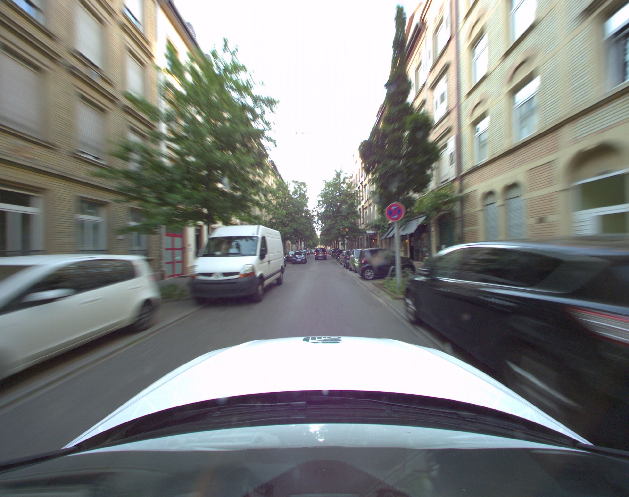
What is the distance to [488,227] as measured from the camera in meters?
9.51

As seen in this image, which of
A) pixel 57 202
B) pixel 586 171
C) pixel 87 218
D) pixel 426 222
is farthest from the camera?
pixel 426 222

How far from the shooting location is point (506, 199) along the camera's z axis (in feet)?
28.1

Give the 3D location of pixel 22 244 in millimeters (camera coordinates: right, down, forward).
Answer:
(-9728, -77, 7738)

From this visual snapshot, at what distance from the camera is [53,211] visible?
24.1 ft

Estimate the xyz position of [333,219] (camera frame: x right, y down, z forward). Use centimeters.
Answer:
(170, -324, 2809)

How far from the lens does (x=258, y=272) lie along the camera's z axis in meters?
6.98

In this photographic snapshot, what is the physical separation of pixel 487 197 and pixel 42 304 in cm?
1241

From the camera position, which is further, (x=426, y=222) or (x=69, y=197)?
(x=426, y=222)

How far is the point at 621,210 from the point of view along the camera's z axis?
539cm

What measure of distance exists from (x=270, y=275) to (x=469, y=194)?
926cm

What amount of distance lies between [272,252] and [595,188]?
986 centimetres

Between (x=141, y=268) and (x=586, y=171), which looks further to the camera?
(x=586, y=171)

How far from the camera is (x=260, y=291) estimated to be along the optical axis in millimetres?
7056

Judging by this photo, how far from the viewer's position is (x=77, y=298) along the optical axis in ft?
10.9

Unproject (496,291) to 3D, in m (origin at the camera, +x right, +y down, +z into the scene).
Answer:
(1.81, 0.45, 2.40)

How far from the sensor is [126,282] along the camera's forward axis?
14.2 ft

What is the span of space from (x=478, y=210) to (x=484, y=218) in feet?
1.40

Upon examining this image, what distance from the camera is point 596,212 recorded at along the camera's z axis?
5.88 metres

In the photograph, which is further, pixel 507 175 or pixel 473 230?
pixel 473 230

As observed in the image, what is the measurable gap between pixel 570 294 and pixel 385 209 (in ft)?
20.0

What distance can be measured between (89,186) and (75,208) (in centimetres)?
96

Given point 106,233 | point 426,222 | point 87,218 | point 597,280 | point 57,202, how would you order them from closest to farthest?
point 597,280 < point 57,202 < point 87,218 < point 106,233 < point 426,222
